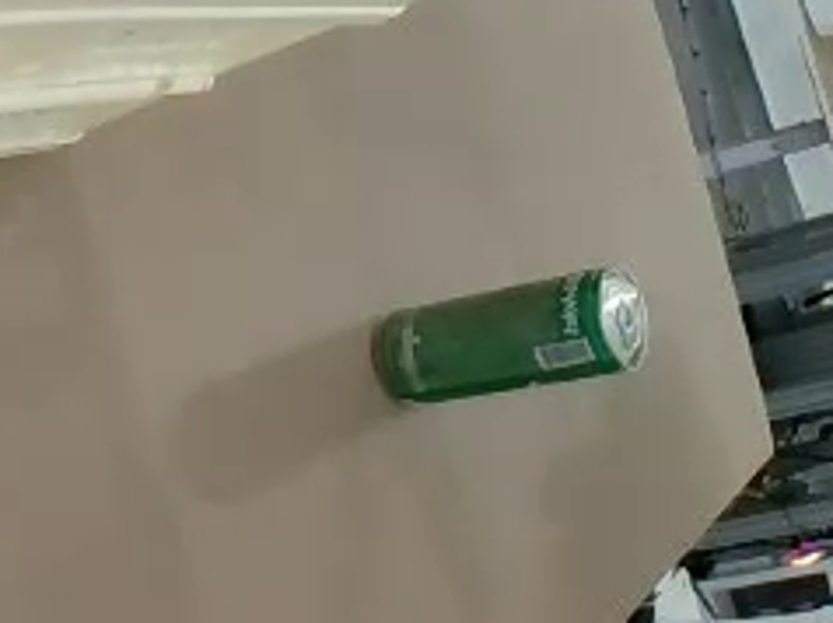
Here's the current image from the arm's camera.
The width across the green can at 575,327 works out to forty-eight millimetres.
From the lens, the green can at 575,327 is about six hundred twenty-six millimetres away.
Based on the photo, the length of the green can at 575,327 is estimated at one hundred forty-seven millimetres.
